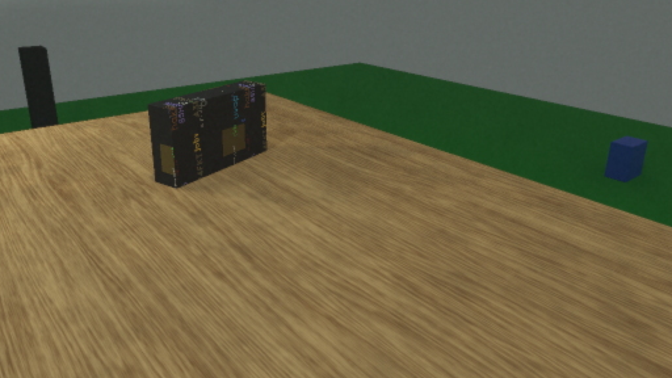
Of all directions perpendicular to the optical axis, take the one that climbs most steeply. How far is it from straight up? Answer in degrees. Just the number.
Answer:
23
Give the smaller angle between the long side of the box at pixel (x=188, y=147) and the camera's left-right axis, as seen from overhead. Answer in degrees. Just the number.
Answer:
58
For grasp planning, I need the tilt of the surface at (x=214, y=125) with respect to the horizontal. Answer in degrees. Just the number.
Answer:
90
